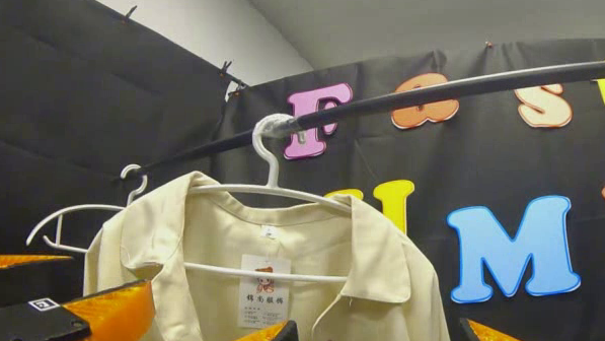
depth from camera for the black metal rail at column 500, row 82
(Unit: cm) A rough figure will do. Return JSON.
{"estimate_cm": 23}
What distance separates the black metal rail at column 500, row 82 from the spot at column 198, row 212, in cm? A rough figure will do. Return JSON.
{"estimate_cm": 31}
Find the distance between the spot at column 279, row 47 and the camera. (Unit: cm) A rough figure will do. Return JSON.
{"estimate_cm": 277}
